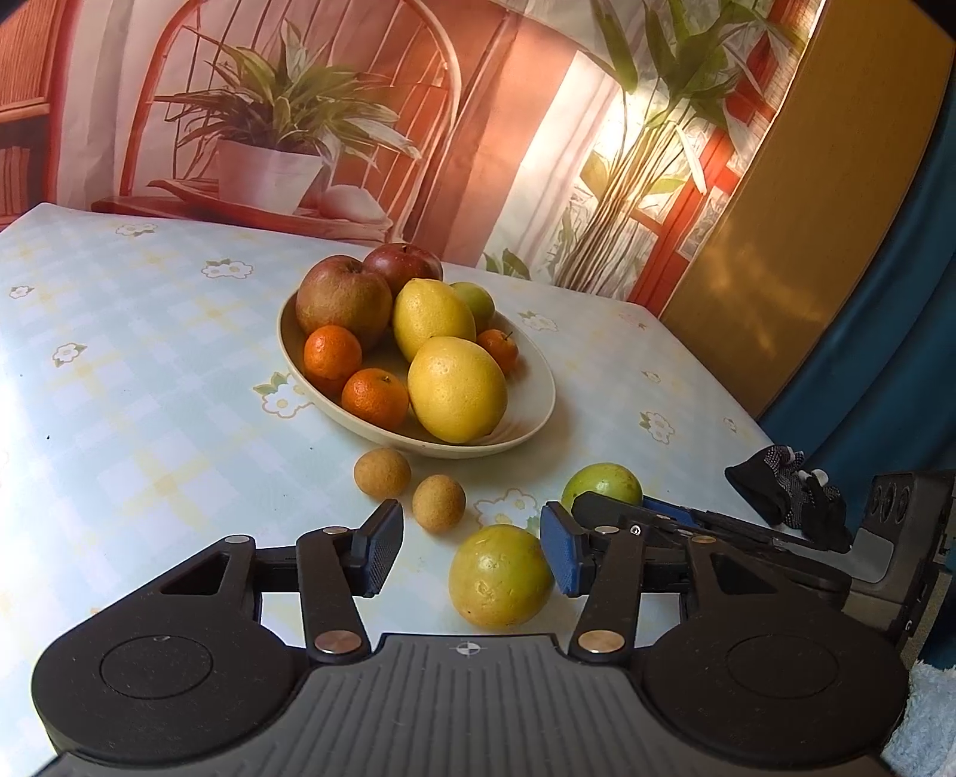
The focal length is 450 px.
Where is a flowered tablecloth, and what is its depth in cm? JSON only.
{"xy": [150, 371], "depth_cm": 22.0}
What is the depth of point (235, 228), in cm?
39.3
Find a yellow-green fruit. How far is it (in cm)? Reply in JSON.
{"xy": [499, 577], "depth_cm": 16.9}
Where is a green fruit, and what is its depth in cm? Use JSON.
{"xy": [601, 485], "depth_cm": 22.7}
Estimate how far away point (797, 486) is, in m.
0.365
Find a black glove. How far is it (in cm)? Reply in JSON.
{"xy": [783, 491], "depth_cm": 33.8}
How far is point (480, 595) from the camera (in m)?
0.168
